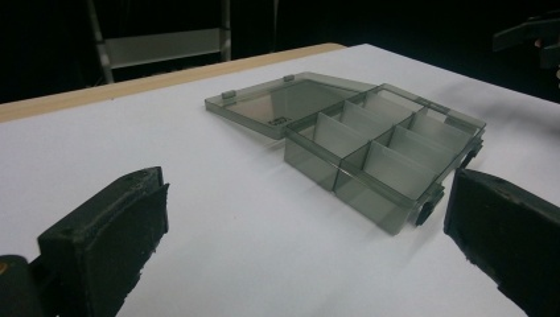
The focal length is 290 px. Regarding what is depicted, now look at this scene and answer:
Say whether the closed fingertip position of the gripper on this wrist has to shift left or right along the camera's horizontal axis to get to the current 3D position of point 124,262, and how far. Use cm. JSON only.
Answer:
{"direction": "left", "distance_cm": 4.6}

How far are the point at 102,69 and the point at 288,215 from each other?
162.8 cm

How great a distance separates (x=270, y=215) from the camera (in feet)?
0.757

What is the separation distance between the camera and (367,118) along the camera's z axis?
0.309 m

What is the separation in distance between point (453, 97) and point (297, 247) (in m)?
0.425

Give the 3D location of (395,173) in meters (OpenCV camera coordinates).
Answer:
(0.104, 0.014, 0.254)

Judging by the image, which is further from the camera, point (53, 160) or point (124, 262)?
point (53, 160)

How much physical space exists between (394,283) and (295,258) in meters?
0.069

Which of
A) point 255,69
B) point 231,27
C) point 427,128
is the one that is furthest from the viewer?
point 231,27

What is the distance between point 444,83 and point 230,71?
0.398 metres

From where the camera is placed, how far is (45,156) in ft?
0.858

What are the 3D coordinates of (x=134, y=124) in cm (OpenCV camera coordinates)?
(-16.1, -3.7, 31.7)

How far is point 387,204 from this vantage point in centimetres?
21.8

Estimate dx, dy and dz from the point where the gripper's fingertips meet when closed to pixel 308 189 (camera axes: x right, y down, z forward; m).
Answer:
(0.016, 0.022, 0.148)

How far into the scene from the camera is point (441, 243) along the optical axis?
22.6cm

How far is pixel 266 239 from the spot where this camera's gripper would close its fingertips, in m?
0.115

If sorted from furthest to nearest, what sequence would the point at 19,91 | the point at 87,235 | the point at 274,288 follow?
1. the point at 19,91
2. the point at 274,288
3. the point at 87,235

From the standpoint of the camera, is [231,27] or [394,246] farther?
[231,27]

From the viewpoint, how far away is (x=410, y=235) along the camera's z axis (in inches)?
9.00

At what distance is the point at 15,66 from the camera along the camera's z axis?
3.428ft

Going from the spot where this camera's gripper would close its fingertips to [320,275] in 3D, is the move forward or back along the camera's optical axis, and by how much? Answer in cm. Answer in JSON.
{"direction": "forward", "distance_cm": 8.1}

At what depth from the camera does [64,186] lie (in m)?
0.234

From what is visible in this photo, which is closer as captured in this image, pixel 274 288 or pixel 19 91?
pixel 274 288

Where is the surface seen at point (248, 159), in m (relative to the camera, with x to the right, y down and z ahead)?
(-0.030, 0.001, 0.287)

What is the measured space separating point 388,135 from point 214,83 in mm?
265

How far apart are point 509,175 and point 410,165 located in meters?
0.157

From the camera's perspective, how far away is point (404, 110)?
1.065 feet
